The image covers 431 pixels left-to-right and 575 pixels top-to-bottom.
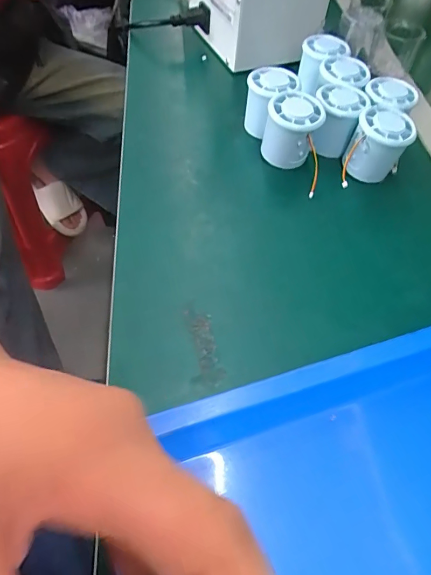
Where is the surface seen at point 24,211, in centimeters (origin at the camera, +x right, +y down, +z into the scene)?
(-49.7, -19.8, 108.7)

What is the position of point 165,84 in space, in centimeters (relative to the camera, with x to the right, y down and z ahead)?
(-6.6, -26.8, 55.3)

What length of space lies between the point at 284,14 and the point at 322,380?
0.474 meters

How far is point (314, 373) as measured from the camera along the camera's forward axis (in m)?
0.277

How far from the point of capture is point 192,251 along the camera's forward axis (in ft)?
1.256

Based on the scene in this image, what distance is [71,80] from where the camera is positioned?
2.750 feet

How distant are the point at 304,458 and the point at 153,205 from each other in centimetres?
25.9

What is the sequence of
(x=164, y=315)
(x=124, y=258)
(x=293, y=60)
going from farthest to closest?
(x=293, y=60) → (x=124, y=258) → (x=164, y=315)

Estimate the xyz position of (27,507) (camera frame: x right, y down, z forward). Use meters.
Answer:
(-0.047, 0.055, 0.104)

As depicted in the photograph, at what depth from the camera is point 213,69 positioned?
58.4 cm

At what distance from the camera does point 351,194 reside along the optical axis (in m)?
0.439

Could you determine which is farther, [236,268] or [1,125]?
[1,125]

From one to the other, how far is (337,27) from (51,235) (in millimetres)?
884

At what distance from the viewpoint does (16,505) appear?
10.4 cm

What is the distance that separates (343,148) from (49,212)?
2.817ft

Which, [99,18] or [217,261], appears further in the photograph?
[99,18]

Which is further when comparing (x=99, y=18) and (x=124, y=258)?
(x=99, y=18)

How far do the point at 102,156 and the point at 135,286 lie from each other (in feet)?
2.194

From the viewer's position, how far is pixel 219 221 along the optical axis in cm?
41.3

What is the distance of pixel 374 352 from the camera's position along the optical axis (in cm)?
29.1

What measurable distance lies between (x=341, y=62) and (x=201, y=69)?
204 millimetres

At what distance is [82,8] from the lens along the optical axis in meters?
1.038

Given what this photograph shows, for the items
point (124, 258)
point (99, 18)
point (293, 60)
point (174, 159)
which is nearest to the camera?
point (124, 258)
